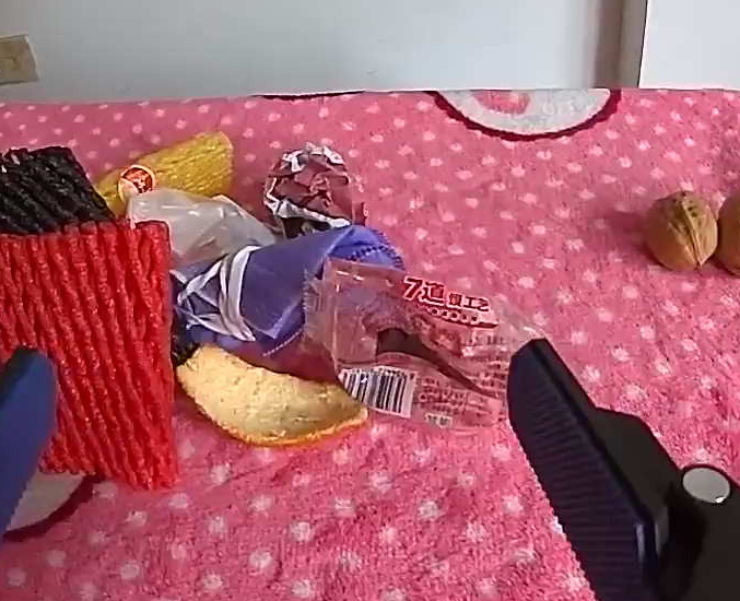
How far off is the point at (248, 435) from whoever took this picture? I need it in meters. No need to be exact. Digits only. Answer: 0.23
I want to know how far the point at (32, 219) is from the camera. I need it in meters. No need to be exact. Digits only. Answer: 0.19
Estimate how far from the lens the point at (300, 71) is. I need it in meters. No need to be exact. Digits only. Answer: 1.02
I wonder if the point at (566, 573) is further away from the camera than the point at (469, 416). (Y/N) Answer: N
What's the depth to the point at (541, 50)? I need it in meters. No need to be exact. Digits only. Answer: 1.00
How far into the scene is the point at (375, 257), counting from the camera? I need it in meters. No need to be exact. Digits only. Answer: 0.22
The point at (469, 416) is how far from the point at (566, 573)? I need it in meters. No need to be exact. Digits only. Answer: 0.06
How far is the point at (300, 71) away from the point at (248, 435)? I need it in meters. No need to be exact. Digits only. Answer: 0.89
